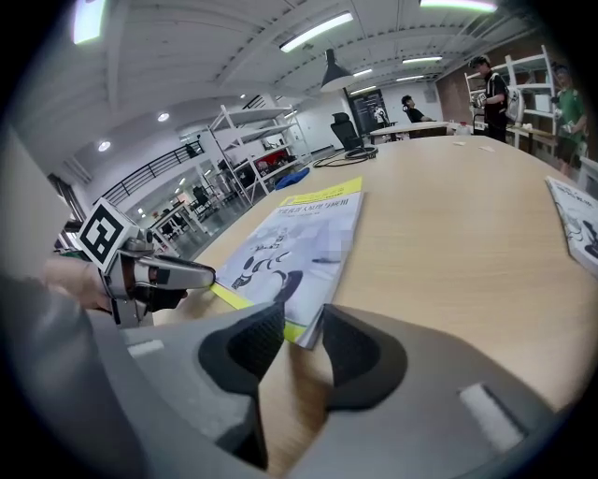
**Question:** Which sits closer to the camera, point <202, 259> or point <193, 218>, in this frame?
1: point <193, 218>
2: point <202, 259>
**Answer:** 2: point <202, 259>

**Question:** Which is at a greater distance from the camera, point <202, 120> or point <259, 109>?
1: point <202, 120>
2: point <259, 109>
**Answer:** 1: point <202, 120>

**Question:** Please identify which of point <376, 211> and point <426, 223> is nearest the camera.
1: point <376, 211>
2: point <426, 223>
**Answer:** 2: point <426, 223>

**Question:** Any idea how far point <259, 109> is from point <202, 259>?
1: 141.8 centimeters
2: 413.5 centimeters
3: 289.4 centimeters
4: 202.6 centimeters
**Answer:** 3: 289.4 centimeters

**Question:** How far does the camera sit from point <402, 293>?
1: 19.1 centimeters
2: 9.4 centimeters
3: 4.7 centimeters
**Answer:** 2: 9.4 centimeters

